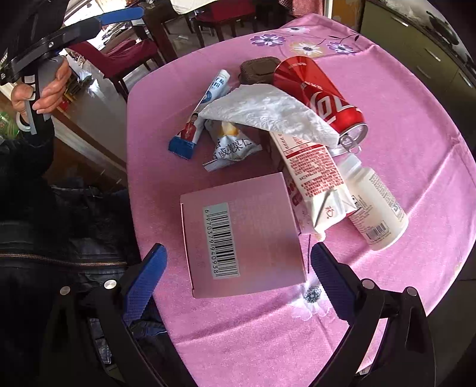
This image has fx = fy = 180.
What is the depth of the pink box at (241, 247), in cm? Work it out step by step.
Actual size ≈ 7.6 cm
Opposite edges: (229, 183), (250, 293)
Size in the image = sqrt((250 - 229)^2 + (293 - 183)^2) = 112 px
Distance = focal length * actual size / size in the image = 180 * 7.6 / 112 = 12.2 cm
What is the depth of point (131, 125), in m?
0.25
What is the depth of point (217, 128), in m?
0.17
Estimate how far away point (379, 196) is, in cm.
11.4
